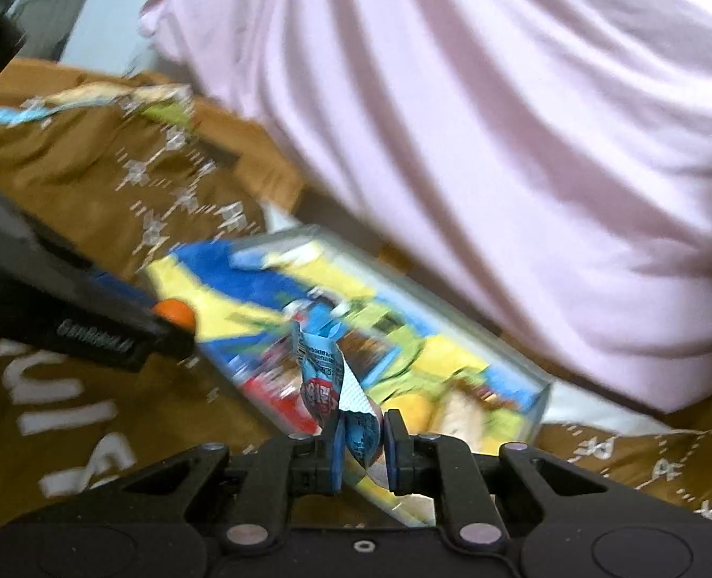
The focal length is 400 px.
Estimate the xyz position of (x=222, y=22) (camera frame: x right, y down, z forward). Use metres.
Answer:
(-0.227, -0.461, 0.542)

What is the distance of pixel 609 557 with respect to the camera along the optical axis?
40mm

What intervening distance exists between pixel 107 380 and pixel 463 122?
46.5 centimetres

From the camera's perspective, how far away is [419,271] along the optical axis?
0.493 meters

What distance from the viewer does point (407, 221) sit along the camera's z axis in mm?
463

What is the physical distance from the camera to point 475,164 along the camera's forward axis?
44.6 cm

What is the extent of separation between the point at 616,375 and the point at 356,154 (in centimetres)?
41.6

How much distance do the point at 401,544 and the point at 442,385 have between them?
1.063 ft

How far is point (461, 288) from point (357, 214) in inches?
6.15

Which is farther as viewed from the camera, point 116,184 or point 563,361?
point 563,361

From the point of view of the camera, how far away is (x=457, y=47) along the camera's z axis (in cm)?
43.8

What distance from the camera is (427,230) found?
1.496ft

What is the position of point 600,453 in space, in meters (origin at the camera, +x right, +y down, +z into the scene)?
(0.212, 0.138, 0.274)

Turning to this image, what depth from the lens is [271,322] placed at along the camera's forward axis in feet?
1.216

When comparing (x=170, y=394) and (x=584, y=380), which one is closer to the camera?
(x=170, y=394)

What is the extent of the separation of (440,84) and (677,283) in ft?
1.328

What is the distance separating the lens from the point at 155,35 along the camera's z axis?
533 millimetres

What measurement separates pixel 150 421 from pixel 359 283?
306 millimetres

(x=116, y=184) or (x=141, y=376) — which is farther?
(x=116, y=184)

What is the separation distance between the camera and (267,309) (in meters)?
0.387

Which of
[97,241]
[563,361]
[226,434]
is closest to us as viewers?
[226,434]

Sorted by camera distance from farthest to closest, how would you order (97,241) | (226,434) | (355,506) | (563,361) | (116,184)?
(563,361) > (116,184) > (97,241) > (226,434) > (355,506)

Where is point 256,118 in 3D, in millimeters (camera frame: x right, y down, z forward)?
(-153, -264, 561)
